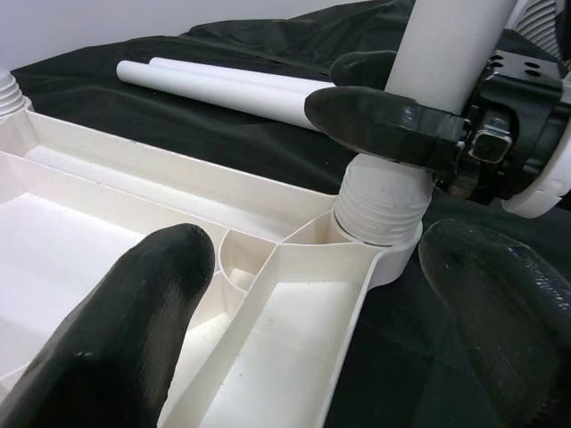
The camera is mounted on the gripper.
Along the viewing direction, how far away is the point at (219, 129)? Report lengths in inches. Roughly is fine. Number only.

19

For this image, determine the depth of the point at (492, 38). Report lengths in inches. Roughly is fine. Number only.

6

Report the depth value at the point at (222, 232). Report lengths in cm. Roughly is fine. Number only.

25

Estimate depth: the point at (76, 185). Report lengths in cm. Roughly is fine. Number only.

28

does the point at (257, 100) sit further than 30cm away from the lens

yes

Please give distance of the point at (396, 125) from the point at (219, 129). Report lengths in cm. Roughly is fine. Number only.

36

